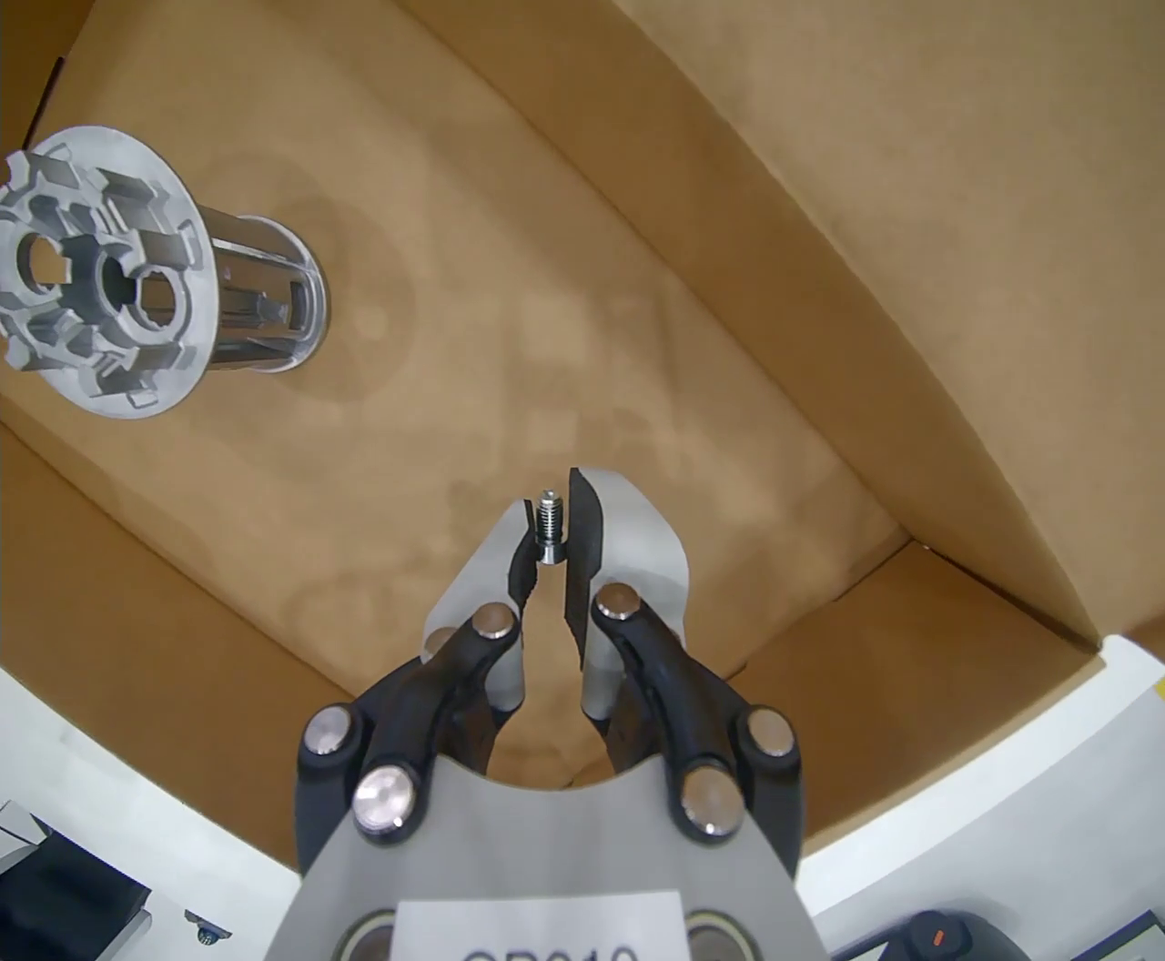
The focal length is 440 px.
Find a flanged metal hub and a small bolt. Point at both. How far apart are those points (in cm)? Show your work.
Flanged metal hub: pixel (136, 280), depth ≈ 8.2 cm
Small bolt: pixel (551, 526), depth ≈ 11.4 cm
Difference in the image plane ≈ 9.7 cm
Depth difference = 11.4 − 8.2 = 3.2 cm
Distance = √(difference in the image plane² + depth difference²) = √(9.7² + 3.2²) = 10.2 cm
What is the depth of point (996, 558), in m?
0.10
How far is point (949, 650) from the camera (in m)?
0.11
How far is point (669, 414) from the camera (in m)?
0.14
